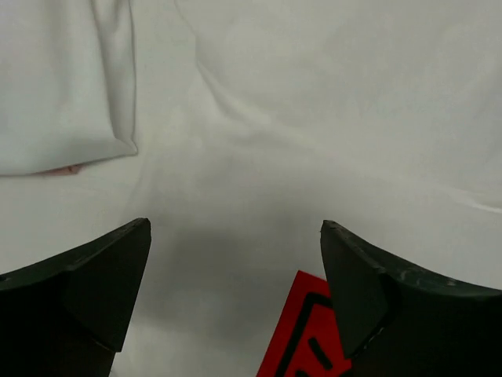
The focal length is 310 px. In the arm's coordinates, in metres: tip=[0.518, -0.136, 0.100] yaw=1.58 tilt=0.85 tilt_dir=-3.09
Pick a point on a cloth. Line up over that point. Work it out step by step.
Cloth: pixel (67, 59)
Spot straight below the gripper: (244, 210)
Gap right in the image ≈ -0.105 m
Gap up in the image ≈ 0.096 m
Image right, in the arm's axes = (cos(yaw), sin(yaw)) = (cos(1.58), sin(1.58)) = (-0.009, 1.000)
Image up, in the arm's axes = (-sin(yaw), cos(yaw)) = (-1.000, -0.009)
Move = gap right × image right + gap up × image up = -0.105 × (-0.009, 1.000) + 0.096 × (-1.000, -0.009) = (-0.095, -0.106) m
Goal = tip + move = (0.518, -0.136) + (-0.095, -0.106) = (0.423, -0.242) m
Distance to move = √((-0.095)² + (-0.106)²) = 0.142 m
Lined up already (within 0.02 m)? 0.142 ≥ 0.02, so no
